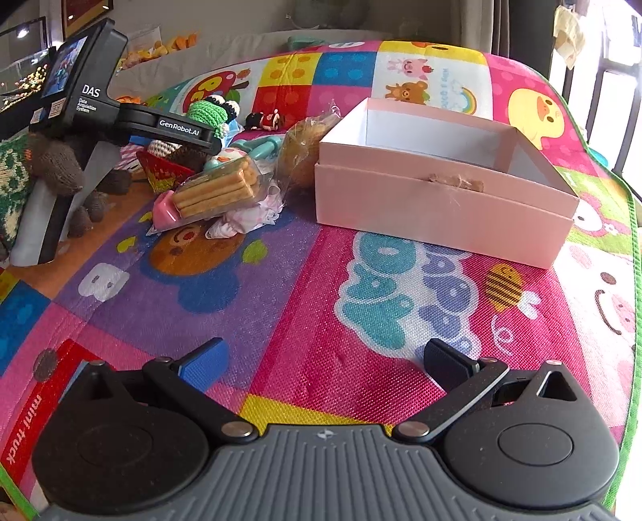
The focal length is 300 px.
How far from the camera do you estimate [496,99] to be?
37.8cm

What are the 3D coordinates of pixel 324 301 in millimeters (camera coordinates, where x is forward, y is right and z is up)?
(181, -1, -18)

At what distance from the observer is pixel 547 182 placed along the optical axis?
20.2 centimetres

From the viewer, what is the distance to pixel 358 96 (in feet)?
1.37

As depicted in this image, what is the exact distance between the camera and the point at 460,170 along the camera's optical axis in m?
0.17

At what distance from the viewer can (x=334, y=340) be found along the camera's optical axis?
0.16 m

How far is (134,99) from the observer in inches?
45.41

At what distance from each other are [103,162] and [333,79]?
38.9 centimetres

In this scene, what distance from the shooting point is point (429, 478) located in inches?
1.63

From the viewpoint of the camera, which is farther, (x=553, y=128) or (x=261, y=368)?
(x=553, y=128)

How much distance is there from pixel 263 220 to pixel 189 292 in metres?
0.08

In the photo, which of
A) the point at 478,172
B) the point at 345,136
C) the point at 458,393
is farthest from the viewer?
the point at 345,136

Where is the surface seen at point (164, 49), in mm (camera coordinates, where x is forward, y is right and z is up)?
(1107, -876, 1207)

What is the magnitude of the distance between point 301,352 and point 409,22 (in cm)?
136.6

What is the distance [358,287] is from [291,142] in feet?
0.43

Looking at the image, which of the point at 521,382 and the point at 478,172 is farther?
the point at 478,172

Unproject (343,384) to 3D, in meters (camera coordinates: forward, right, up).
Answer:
(0.141, 0.009, -0.056)

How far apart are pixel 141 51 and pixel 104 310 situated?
73.56 inches

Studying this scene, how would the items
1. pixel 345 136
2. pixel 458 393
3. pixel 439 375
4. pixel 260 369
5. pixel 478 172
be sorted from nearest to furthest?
pixel 458 393 < pixel 439 375 < pixel 260 369 < pixel 478 172 < pixel 345 136

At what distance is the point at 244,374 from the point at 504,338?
152 mm

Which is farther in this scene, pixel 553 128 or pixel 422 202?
pixel 553 128

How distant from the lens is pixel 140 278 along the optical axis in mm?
196

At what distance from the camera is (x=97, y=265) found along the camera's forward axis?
0.21 m
